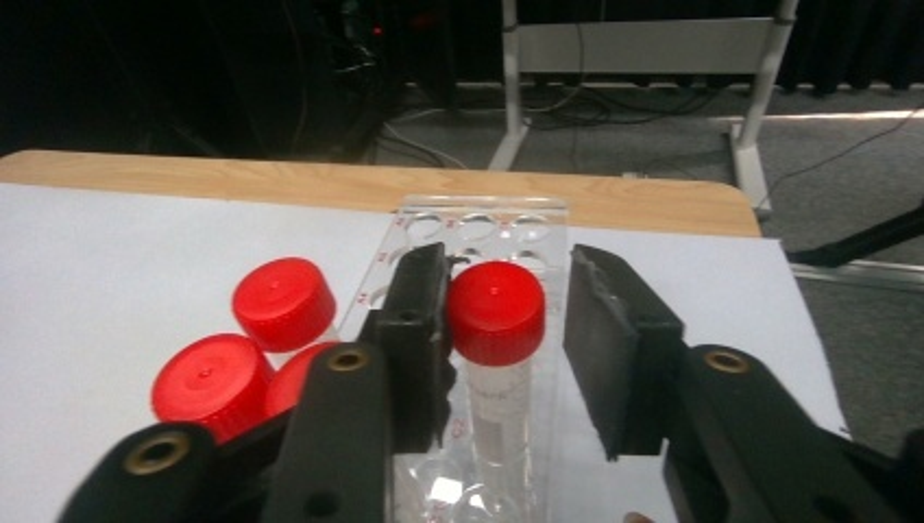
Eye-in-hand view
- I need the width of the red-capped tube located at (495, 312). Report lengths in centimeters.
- Looks like 1.7 centimeters.
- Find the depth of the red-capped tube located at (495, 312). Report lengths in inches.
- 3.3 inches or so.
